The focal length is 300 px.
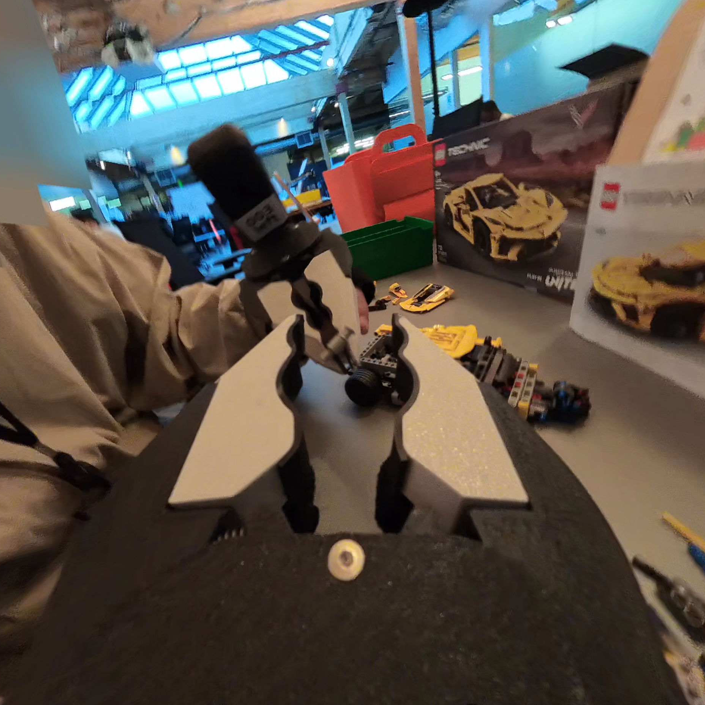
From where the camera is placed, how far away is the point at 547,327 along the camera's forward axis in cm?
43.2

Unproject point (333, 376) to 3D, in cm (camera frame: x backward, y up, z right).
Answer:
(-45.0, -3.5, -2.8)

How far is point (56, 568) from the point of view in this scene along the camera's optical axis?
256mm

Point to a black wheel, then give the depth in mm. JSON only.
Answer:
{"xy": [365, 386], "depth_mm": 354}

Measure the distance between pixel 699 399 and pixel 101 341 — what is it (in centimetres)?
63.0

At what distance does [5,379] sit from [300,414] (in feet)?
0.900

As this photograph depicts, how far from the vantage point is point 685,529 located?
0.197 metres

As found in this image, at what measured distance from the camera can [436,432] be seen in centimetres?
7.7

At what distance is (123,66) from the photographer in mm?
3541

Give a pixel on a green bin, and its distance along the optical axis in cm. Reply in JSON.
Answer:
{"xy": [389, 242], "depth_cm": 73.1}

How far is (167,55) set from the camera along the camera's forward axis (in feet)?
14.620

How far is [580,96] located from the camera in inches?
14.84

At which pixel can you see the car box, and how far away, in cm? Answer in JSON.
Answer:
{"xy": [511, 210], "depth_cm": 52.3}

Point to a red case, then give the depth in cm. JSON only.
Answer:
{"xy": [377, 187], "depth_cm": 86.6}

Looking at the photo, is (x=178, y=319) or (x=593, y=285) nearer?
(x=593, y=285)

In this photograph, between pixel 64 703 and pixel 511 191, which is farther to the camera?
pixel 511 191

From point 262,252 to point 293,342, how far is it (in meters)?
0.173

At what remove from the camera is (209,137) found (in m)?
0.192

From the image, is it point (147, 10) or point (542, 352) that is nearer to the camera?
point (542, 352)

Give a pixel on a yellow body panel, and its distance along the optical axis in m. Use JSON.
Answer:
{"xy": [448, 336], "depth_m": 0.338}

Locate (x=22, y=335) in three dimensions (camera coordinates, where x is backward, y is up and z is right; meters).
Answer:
(-0.282, 0.016, -0.306)

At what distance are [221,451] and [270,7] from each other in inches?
240.64
